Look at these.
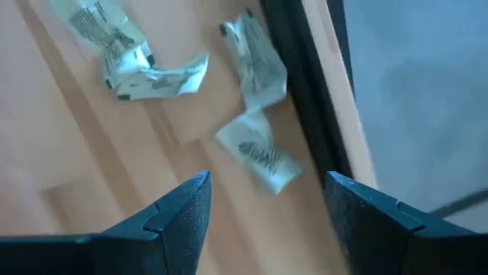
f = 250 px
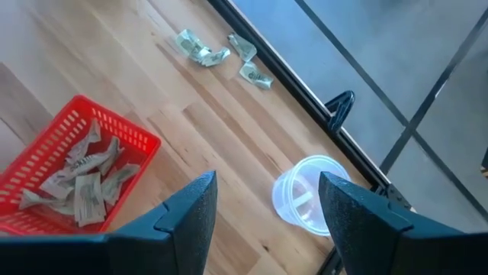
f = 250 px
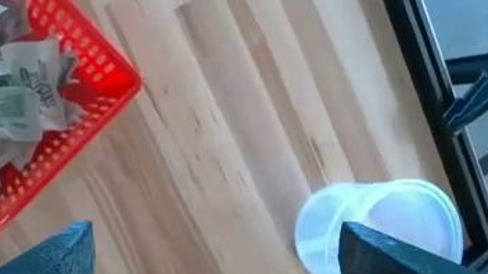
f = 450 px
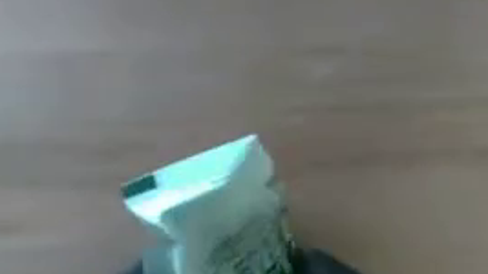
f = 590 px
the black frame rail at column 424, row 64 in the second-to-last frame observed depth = 16.9 inches
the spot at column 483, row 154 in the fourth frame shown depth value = 4.4 inches
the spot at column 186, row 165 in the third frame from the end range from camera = 14.6 inches
